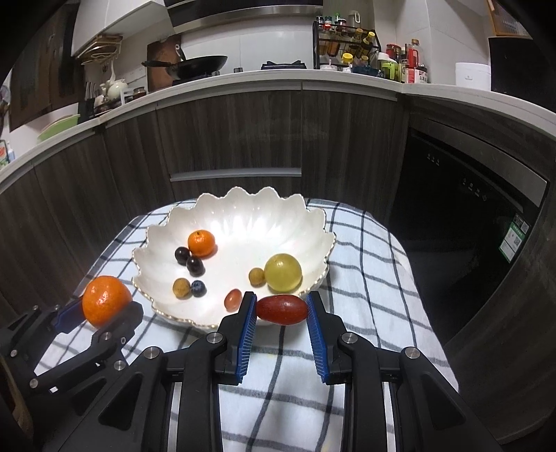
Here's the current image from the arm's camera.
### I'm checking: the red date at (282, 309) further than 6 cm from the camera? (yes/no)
Yes.

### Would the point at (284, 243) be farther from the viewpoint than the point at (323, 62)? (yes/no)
No.

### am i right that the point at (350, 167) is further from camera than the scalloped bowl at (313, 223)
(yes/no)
Yes.

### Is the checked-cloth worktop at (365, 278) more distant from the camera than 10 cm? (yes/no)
Yes.

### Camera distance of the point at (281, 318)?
10.9 cm.

